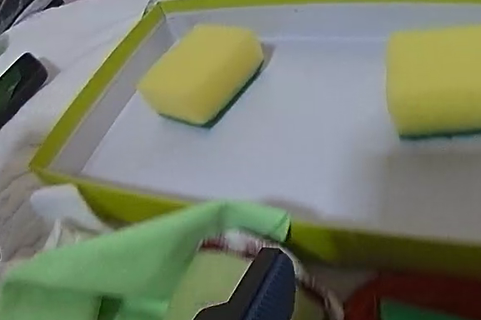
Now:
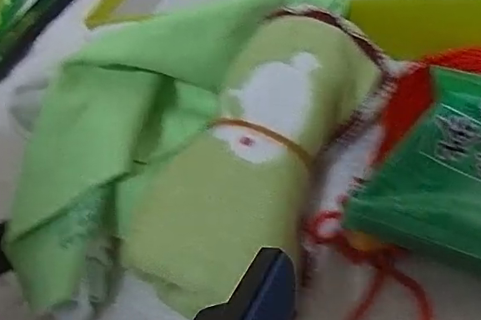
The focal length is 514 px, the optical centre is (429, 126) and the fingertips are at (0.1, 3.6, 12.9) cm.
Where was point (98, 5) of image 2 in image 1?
[43, 145]
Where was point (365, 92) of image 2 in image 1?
out of view
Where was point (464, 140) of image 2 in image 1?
out of view
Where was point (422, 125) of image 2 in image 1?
out of view
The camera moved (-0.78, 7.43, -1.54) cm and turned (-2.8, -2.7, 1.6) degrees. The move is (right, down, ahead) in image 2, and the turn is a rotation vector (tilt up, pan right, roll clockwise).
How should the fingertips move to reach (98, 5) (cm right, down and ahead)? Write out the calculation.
Match in image 1: (43, 145)
Lens distortion: too large to triangulate
Estimated depth ≈ 24.8 cm
Right of the camera ≈ -19.2 cm
Down from the camera ≈ -7.0 cm
From the fingertips = (right, down, depth) − fingertips = (-19.2, -7.0, 24.8) − (0.1, 3.6, 12.9) = (-19.3, -10.6, 11.9) cm
Between the fingers? no
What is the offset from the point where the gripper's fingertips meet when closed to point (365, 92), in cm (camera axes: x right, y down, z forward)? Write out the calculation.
Match in image 1: out of view, so can't triangulate
Estimated depth ≈ 17.9 cm
Right of the camera = (x − centre x) × depth / focal length = (365 − 429) × 17.9 / 514 = -2.2 cm
Down from the camera = (y − centre y) × depth / focal length = (92 − 126) × 17.9 / 514 = -1.2 cm
From the fingertips = (right, down, depth) − fingertips = (-2.2, -1.2, 17.9) − (0.1, 3.6, 12.9) = (-2.3, -4.8, 5.0) cm
Between the fingers? no
